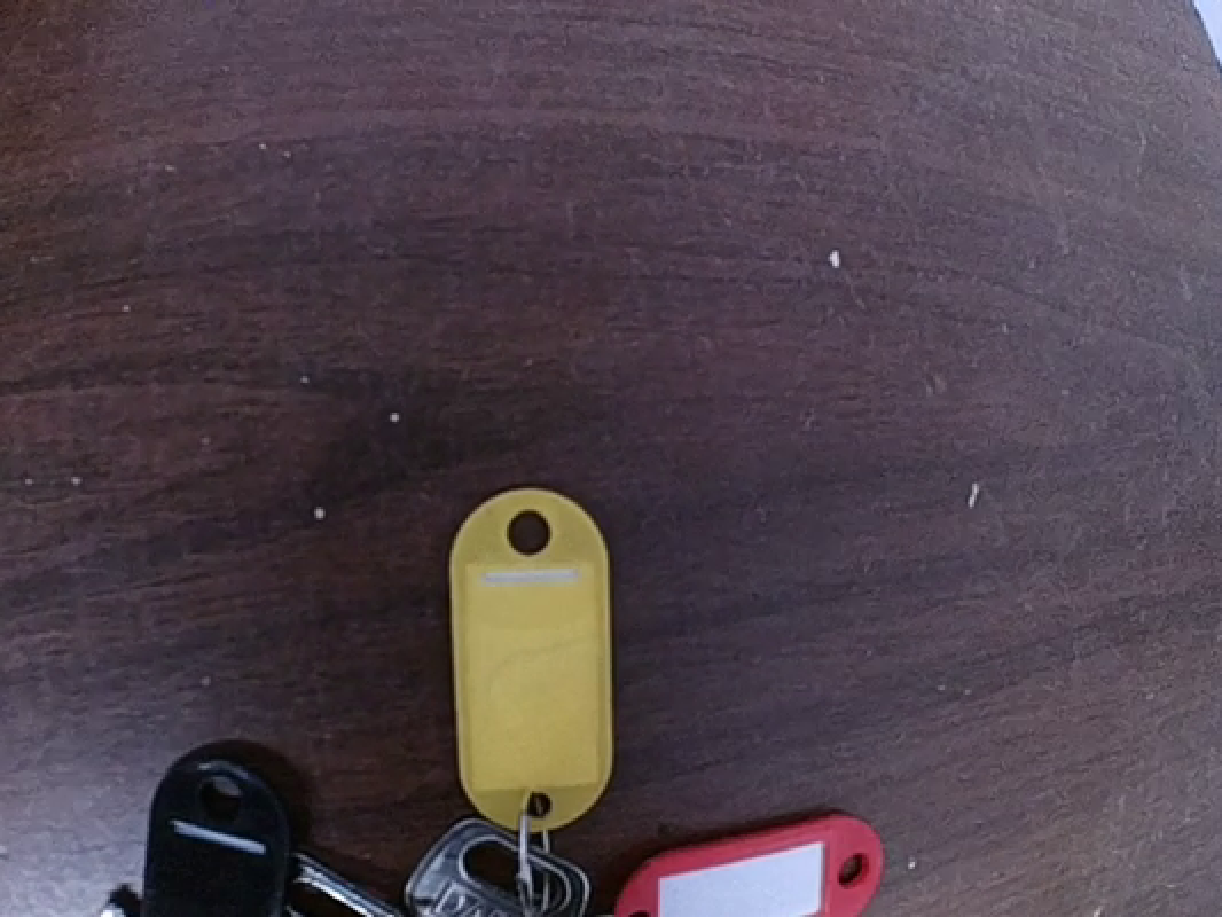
Which way, right or left in the camera's view, would the red tag at (x=730, y=899) move if kicked on the side turned toward the yellow tag at (x=530, y=567)?
right

Should I advise someone starting from the yellow tag at (x=530, y=567) to search to the left in the image for the red tag at (x=730, y=899)?
no

Which is safer from a crop that removes the bottom part of the photo, the red tag at (x=730, y=899) or the yellow tag at (x=530, y=567)?
the yellow tag

